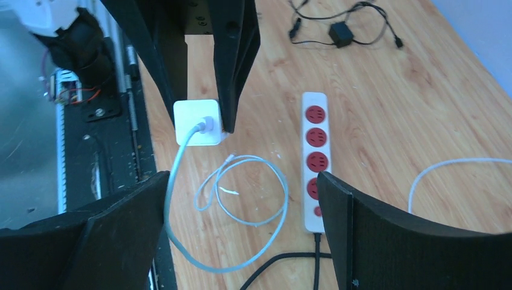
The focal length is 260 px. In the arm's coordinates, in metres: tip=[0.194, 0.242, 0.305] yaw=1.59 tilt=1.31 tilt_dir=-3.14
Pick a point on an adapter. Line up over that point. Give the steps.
Adapter: at (192, 110)
Spot straight below the gripper: (239, 233)
Offset right in the image ≈ -0.035 m
Offset up in the image ≈ 0.052 m
Image right, in the arm's axes = (cos(yaw), sin(yaw)) = (cos(1.59), sin(1.59)) = (-0.019, 1.000)
Image up, in the arm's axes = (-sin(yaw), cos(yaw)) = (-1.000, -0.019)
Move = offset right × image right + offset up × image up = -0.035 × (-0.019, 1.000) + 0.052 × (-1.000, -0.019) = (-0.051, -0.036) m
Target = tip + move = (0.194, 0.242) + (-0.051, -0.036) = (0.143, 0.206) m
Length of the move = √((-0.051)² + (-0.036)²) = 0.062 m
Lined up already (within 0.02 m)? 0.062 ≥ 0.02, so no
